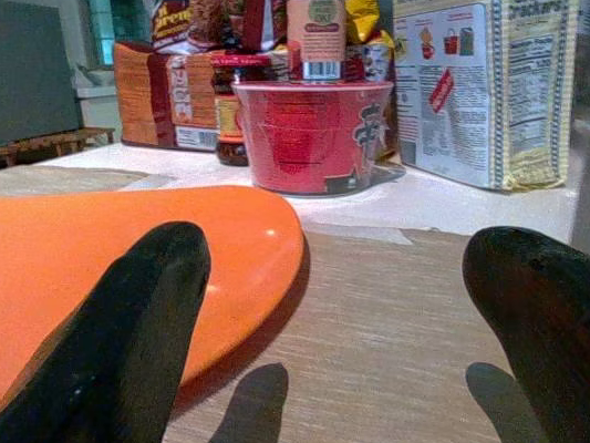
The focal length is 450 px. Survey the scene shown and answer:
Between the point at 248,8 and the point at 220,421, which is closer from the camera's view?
the point at 220,421

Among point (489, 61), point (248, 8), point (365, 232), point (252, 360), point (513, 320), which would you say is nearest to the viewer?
point (513, 320)

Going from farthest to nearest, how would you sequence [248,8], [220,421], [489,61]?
[248,8]
[489,61]
[220,421]

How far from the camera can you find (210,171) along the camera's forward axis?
0.443 meters

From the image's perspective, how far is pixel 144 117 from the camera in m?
0.541

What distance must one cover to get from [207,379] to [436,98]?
313 millimetres

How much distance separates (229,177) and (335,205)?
0.425 ft

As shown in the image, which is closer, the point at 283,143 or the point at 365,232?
the point at 365,232

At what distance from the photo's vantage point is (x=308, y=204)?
330mm

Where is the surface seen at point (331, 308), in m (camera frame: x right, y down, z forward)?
(0.015, 0.036, 0.185)

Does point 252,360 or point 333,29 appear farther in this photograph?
point 333,29

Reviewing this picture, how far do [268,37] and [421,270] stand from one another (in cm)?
34.2

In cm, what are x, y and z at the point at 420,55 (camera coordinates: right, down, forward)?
(10.8, -14.3, 37.8)

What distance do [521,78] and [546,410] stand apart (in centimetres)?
30.5

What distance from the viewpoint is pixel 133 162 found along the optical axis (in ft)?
1.596

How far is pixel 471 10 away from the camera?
1.010ft

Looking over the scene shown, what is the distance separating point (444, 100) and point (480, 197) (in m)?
0.089

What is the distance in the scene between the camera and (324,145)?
0.327 m

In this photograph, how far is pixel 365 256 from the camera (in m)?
0.233

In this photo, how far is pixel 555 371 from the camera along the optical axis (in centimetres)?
7.2

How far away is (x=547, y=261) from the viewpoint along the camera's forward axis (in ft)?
0.245

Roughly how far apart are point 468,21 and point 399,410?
28.6 centimetres

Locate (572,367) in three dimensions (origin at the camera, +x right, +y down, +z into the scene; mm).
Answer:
(42, 22, 67)
